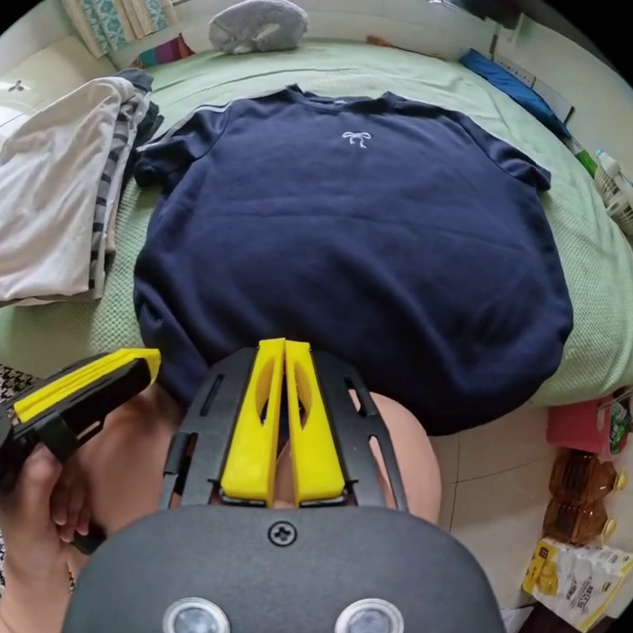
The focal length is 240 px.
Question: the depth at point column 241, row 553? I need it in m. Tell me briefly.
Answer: About 0.032 m.

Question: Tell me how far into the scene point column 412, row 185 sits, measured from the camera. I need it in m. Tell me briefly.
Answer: Close to 0.239 m.

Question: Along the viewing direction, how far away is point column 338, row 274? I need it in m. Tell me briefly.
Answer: Looks like 0.199 m.

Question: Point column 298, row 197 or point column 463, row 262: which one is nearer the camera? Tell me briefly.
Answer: I'd say point column 463, row 262.

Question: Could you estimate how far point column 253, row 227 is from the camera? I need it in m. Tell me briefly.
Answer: Roughly 0.219 m from the viewpoint.

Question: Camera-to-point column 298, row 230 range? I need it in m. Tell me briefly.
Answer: Roughly 0.216 m from the viewpoint.

